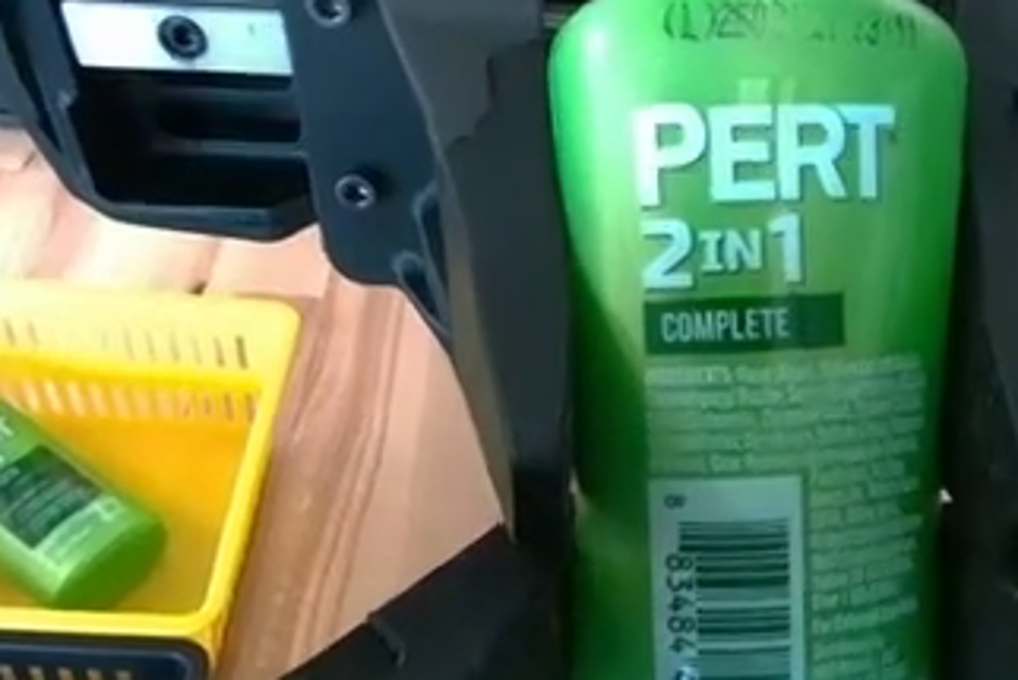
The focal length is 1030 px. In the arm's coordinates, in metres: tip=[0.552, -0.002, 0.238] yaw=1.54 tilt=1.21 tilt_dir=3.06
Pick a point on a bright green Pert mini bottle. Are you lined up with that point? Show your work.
Bright green Pert mini bottle: pixel (754, 409)
Where the gripper would land, going straight down: (752, 564)
Gap right in the image ~ -0.007 m
Gap up in the image ~ -0.010 m, ignoring height (the point only appears above the landing spot because of the viewpoint)
Image right, in the arm's axes = (cos(yaw), sin(yaw)) = (cos(1.54), sin(1.54)) = (0.031, 1.000)
Image up, in the arm's axes = (-sin(yaw), cos(yaw)) = (-1.000, 0.031)
Move = gap right * image right + gap up * image up = -0.007 * (0.031, 1.000) + (-0.010) * (-1.000, 0.031) = (0.010, -0.007) m
New position = tip + move = (0.552, -0.002) + (0.010, -0.007) = (0.562, -0.009) m
Length of the move = sqrt(0.010**2 + (-0.007)**2) = 0.012 m
Lined up (within 0.02 m)? 0.012 < 0.02, so yes
